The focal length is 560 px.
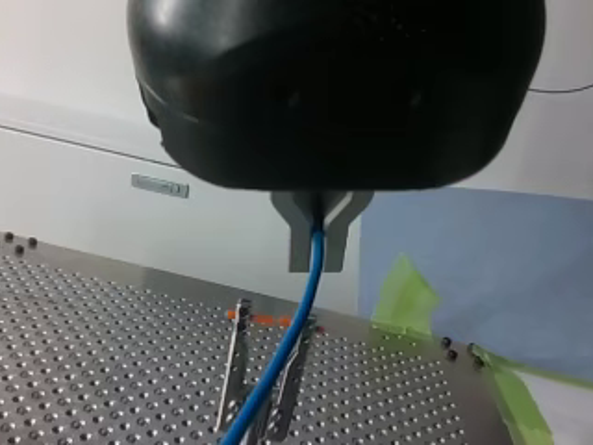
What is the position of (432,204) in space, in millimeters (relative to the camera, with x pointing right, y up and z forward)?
(247, 32, 1039)

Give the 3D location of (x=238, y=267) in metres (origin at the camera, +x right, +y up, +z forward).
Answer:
(-0.120, -0.093, 1.149)

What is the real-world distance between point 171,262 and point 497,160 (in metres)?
0.720

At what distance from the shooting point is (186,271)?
1159 mm

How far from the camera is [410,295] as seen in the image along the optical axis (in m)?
0.684

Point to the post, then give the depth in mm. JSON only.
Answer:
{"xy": [239, 362], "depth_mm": 242}

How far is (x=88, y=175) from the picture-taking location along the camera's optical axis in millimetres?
1120

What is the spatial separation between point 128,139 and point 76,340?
29.04 inches

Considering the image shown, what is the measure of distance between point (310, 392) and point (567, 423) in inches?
10.04

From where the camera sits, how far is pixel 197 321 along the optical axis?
0.566m

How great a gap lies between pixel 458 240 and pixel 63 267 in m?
0.631

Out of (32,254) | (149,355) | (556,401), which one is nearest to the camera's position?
(149,355)

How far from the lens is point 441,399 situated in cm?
52.9

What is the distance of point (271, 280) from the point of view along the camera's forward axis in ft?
3.776

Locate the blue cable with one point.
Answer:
(280,349)

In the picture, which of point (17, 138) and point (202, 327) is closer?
point (202, 327)

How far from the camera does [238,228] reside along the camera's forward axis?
1.127m

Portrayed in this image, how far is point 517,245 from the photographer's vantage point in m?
0.953

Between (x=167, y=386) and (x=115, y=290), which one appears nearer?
(x=167, y=386)
